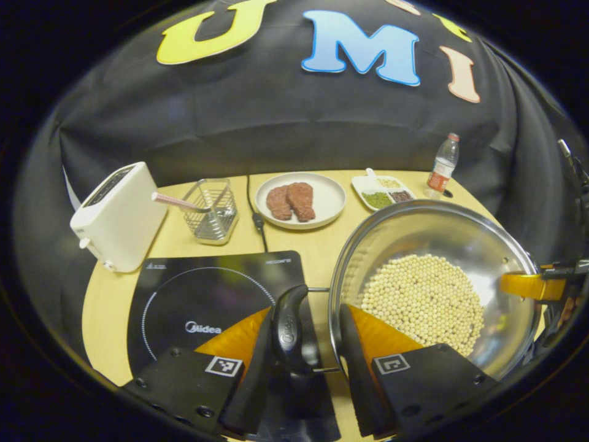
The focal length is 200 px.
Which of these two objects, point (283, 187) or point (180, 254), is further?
point (283, 187)

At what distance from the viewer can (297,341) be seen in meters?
0.104

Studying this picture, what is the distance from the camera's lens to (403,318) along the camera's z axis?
163mm

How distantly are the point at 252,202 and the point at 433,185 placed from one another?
1.647 feet

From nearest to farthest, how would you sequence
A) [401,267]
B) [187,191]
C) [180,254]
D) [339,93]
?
[401,267] < [180,254] < [339,93] < [187,191]

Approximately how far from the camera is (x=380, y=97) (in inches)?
16.44

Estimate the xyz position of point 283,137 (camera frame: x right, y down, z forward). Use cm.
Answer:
(-3.5, -26.6, 50.9)

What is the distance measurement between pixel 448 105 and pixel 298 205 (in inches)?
25.52

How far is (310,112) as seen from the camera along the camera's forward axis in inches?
18.06

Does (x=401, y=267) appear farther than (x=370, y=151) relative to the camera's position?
No

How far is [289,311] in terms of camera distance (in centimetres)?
12.3

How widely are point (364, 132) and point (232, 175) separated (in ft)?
1.414

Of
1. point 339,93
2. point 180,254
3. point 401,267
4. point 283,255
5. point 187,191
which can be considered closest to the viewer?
point 401,267

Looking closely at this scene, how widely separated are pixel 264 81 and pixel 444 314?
2.040 feet

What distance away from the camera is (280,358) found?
0.305 feet

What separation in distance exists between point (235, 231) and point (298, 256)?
0.176 meters

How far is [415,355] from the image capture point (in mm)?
57

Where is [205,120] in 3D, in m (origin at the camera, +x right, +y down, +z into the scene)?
(-0.243, -0.303, 0.423)

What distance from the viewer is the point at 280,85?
0.386 m

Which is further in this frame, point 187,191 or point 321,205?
point 187,191

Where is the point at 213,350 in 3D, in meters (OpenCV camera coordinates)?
(-0.046, 0.080, 0.079)

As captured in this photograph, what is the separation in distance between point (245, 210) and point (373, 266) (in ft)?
1.114

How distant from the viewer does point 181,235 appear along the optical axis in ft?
1.309
